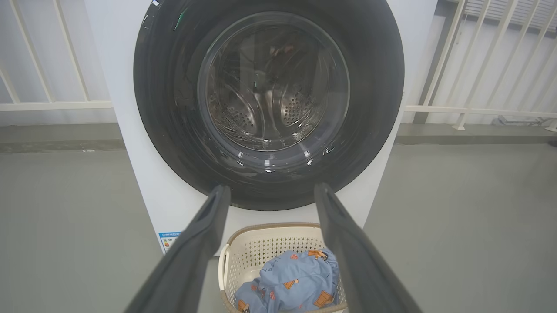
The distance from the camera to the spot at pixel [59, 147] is 42.5 inches.
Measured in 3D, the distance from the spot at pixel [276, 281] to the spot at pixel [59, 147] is 52.5 inches.
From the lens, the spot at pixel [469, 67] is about 53.4 inches away.
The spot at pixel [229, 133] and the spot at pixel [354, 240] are 16.2 inches apart.
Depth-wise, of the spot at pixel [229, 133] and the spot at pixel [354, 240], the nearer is the spot at pixel [354, 240].
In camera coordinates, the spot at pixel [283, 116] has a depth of 18.5 inches.
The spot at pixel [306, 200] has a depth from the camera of 18.9 inches.
